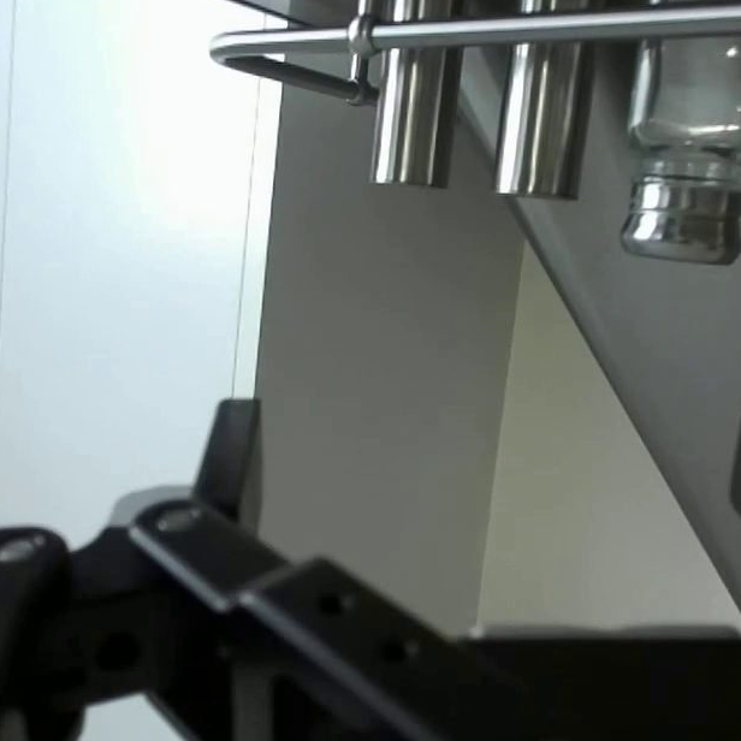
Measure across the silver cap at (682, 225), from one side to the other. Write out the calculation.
Real size ≈ 2.4 cm
Opposite edges: (680, 259), (685, 179)
Size in the image = sqrt((685 - 680)^2 + (259 - 179)^2) = 80 px
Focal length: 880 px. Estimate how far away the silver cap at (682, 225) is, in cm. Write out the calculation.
Depth = focal length * real size / size in the image = 880 * 2.4 / 80 = 26.4 cm
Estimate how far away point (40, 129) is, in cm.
69.9
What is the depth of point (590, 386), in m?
0.737
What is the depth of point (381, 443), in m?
0.661
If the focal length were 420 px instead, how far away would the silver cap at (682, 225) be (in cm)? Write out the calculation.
Depth = focal length * real size / size in the image = 420 * 2.4 / 80 = 12.6 cm
